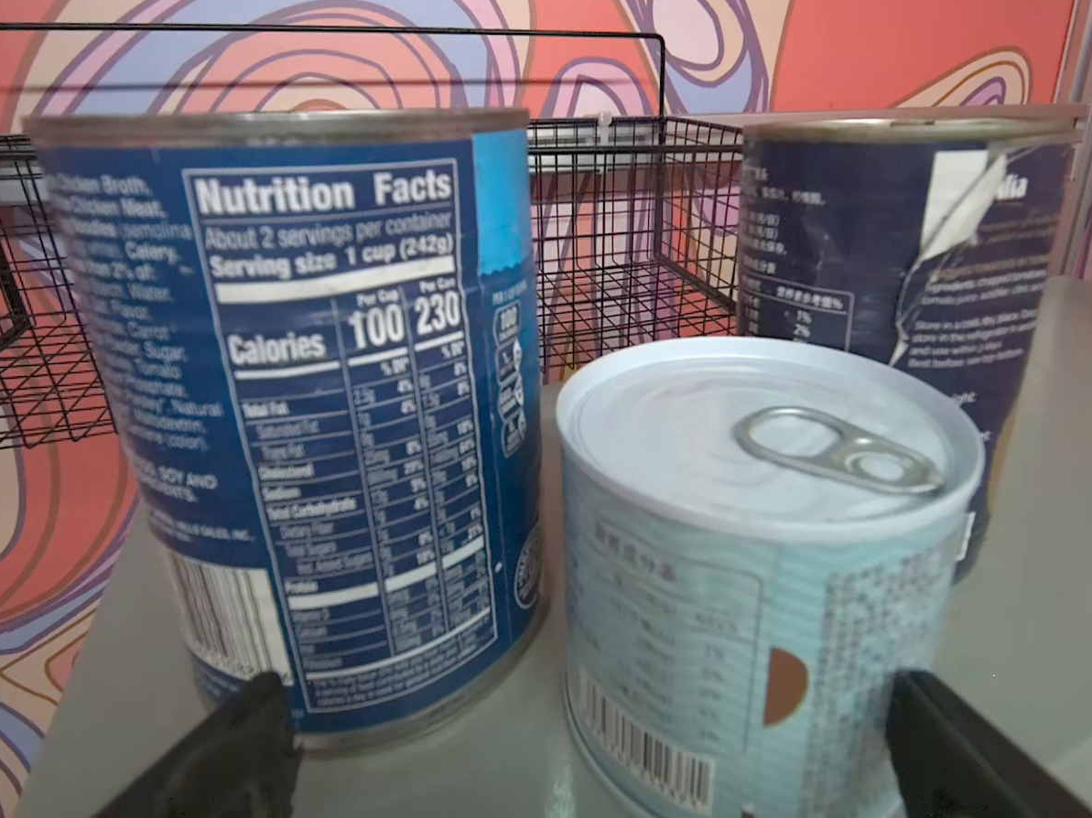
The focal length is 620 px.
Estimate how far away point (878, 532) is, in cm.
8.5
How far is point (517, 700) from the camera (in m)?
0.13
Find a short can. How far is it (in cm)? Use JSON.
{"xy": [708, 613], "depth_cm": 9.1}
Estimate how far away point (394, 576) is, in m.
0.11
